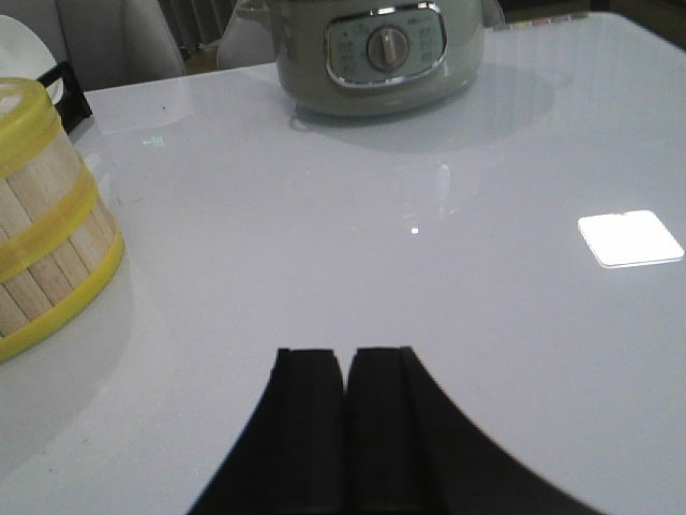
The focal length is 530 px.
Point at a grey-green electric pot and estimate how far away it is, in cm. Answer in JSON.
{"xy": [354, 58], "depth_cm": 53.0}
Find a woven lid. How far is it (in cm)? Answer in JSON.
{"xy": [27, 112], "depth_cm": 36.4}
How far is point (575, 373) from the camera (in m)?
0.284
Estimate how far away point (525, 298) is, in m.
0.333
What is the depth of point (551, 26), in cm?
77.2
